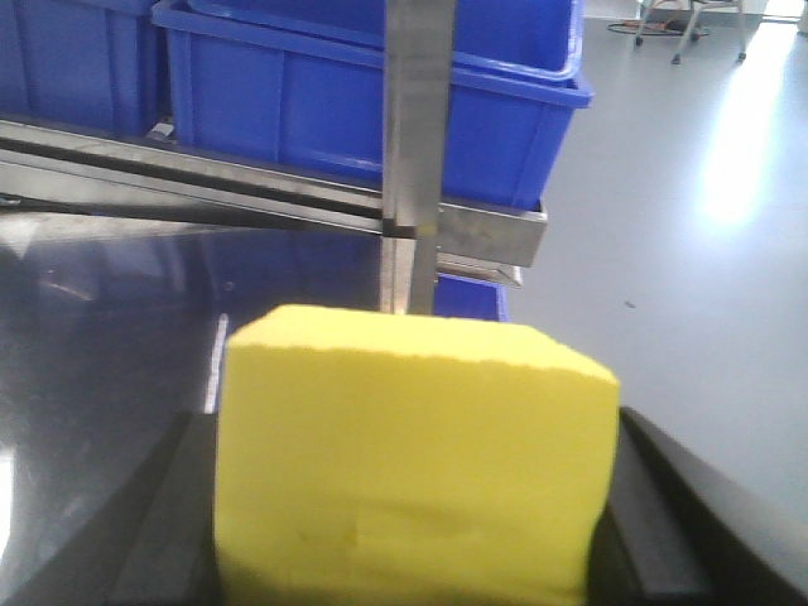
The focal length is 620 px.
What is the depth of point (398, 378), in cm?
7.6
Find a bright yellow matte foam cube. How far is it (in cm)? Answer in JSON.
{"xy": [410, 456], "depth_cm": 7.9}
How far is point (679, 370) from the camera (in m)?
1.87
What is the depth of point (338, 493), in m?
0.08
